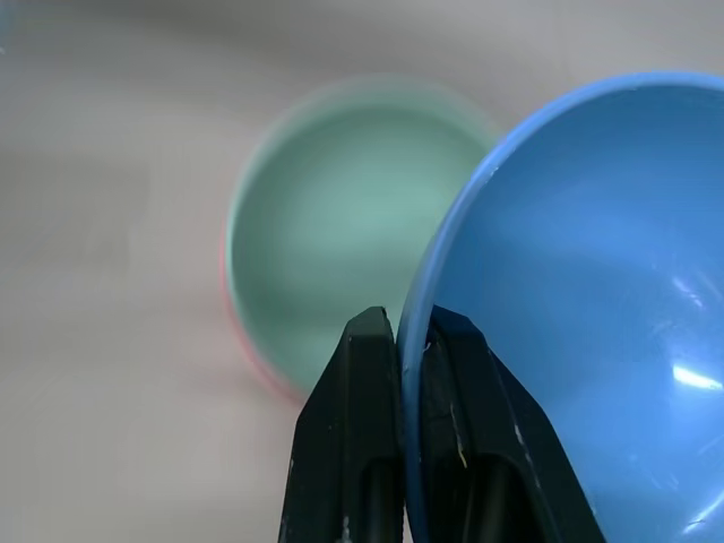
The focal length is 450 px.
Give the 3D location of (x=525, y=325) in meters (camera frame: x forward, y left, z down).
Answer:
(0.120, -0.047, 0.015)

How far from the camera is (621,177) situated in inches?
4.58

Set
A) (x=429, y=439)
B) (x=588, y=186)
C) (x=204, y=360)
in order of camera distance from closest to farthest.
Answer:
(x=429, y=439) < (x=588, y=186) < (x=204, y=360)

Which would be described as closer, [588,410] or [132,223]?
[588,410]

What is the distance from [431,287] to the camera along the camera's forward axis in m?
0.075

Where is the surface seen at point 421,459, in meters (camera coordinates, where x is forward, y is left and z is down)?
(0.067, -0.011, 0.029)

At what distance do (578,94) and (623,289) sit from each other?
0.073 m

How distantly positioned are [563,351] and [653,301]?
0.033 m

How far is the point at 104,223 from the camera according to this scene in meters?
0.215

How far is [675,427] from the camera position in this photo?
13.1 cm

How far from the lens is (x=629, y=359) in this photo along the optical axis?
13.0cm

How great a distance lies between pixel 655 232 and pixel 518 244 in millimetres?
46

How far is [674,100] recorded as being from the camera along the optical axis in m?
0.089

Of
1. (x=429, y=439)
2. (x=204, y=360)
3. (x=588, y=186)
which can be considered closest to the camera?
(x=429, y=439)

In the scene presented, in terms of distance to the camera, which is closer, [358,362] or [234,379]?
[358,362]

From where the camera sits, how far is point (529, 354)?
12.2 cm

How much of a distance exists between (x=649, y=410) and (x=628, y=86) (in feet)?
0.329

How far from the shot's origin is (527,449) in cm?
6.0

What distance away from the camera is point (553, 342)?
12.3 cm

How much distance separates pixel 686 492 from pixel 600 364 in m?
0.048

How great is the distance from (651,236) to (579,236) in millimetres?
25

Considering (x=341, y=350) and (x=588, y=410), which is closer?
(x=341, y=350)

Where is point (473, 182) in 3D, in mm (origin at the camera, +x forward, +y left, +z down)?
(76, -21, -15)
